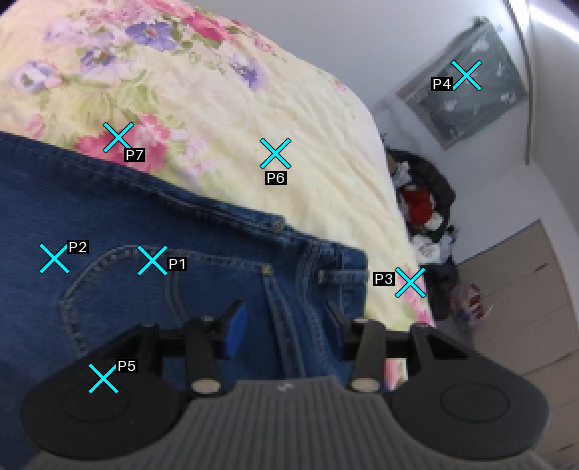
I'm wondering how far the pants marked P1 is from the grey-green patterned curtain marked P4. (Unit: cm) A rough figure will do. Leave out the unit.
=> 225
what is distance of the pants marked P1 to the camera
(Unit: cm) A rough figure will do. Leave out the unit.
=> 18
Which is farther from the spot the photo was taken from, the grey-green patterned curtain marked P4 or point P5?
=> grey-green patterned curtain marked P4
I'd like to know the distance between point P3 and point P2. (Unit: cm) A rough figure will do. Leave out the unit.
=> 42
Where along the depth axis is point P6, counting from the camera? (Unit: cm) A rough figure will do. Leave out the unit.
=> 33
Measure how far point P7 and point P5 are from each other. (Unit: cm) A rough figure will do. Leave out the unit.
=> 23
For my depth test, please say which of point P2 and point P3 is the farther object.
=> point P3
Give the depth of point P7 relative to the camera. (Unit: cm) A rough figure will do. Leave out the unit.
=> 20
